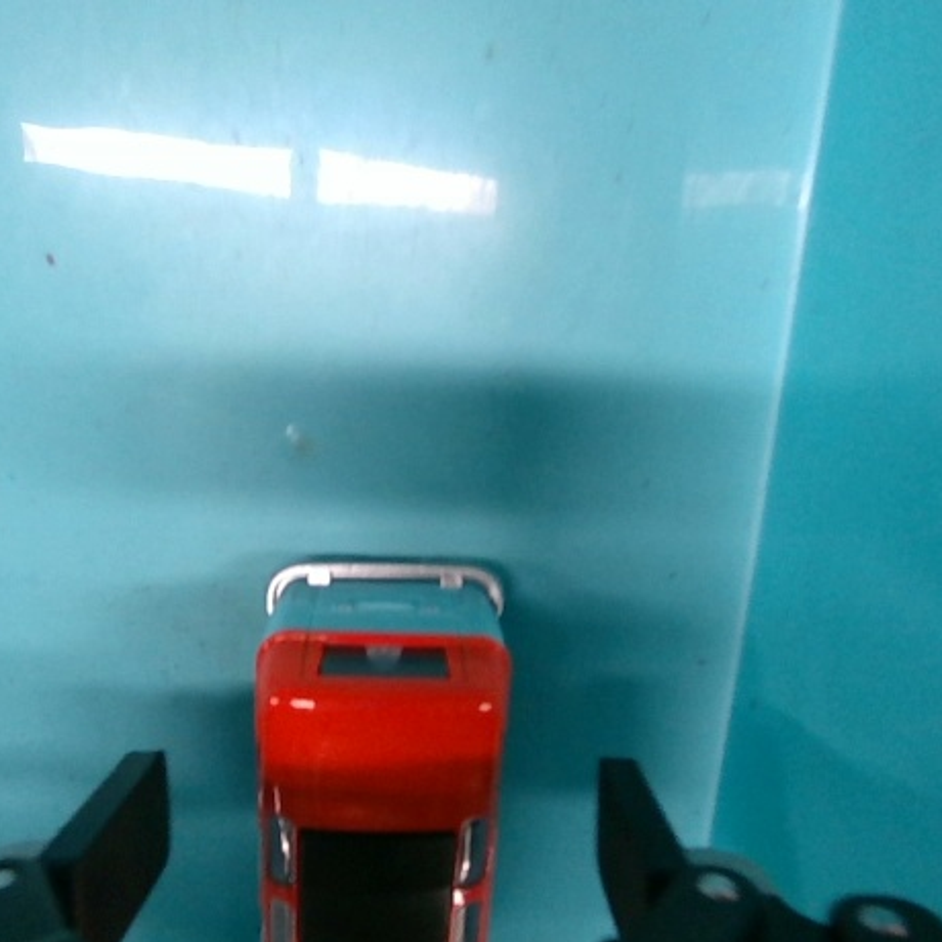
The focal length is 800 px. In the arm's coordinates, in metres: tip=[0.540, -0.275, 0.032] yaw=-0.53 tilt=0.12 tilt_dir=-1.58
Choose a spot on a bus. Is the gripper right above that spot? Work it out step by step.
Bus: at (381, 791)
Where the gripper would land: (388, 783)
Offset right in the image ≈ -0.001 m
Offset up in the image ≈ 0.015 m
Image right, in the arm's axes = (cos(yaw), sin(yaw)) = (cos(-0.53), sin(-0.53)) = (0.863, -0.506)
Image up, in the arm's axes = (-sin(yaw), cos(yaw)) = (0.506, 0.863)
Move = offset right × image right + offset up × image up = -0.001 × (0.863, -0.506) + 0.015 × (0.506, 0.863) = (0.007, 0.013) m
Target = tip + move = (0.540, -0.275) + (0.007, 0.013) = (0.547, -0.262) m
Length of the move = √(0.007² + 0.013²) = 0.015 m
Lined up (within 0.02 m)? 0.015 < 0.02, so yes
